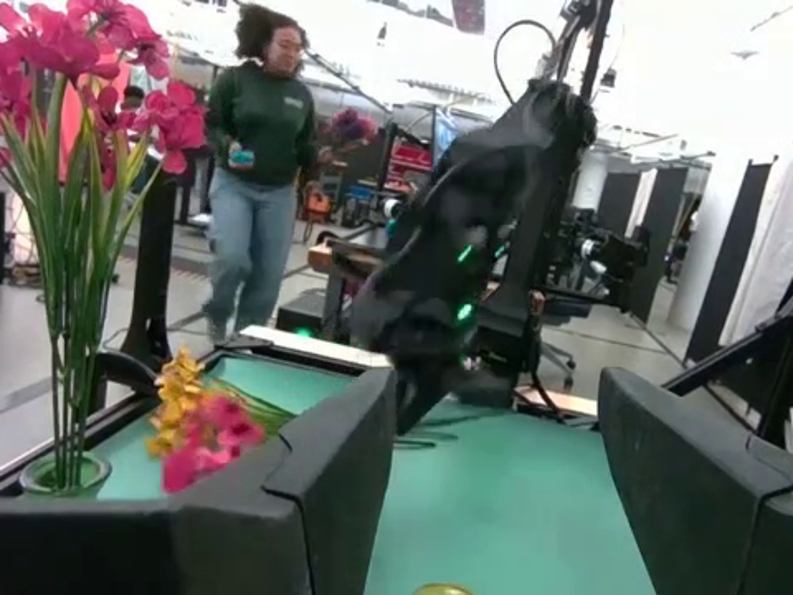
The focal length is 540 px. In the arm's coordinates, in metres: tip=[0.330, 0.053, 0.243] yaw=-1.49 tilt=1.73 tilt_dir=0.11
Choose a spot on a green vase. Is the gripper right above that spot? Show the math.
Green vase: pixel (38, 473)
Going straight down, the gripper lands: below the picture
Offset right in the picture ≈ -0.198 m
Offset up in the picture ≈ 0.140 m
Picture right, in the arm's axes = (cos(yaw), sin(yaw)) = (cos(-1.49), sin(-1.49)) = (0.081, -0.997)
Picture up, in the arm's axes = (-sin(yaw), cos(yaw)) = (0.997, 0.081)
Move = offset right × picture right + offset up × picture up = -0.198 × (0.081, -0.997) + 0.140 × (0.997, 0.081) = (0.124, 0.209) m
New position = tip + move = (0.330, 0.053) + (0.124, 0.209) = (0.454, 0.262) m
Length of the move = √(0.124² + 0.209²) = 0.243 m
Lined up (within 0.02 m)? 0.243 ≥ 0.02, so no
